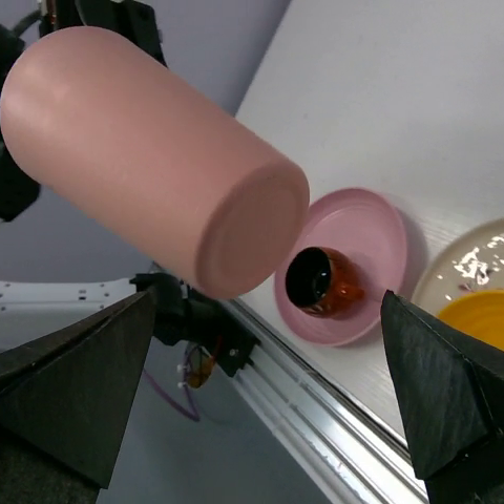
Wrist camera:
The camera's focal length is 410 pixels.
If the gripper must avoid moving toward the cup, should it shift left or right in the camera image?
Left.
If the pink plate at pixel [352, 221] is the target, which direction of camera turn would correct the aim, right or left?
Right.
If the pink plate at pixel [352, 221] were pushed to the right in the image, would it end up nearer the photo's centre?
No.
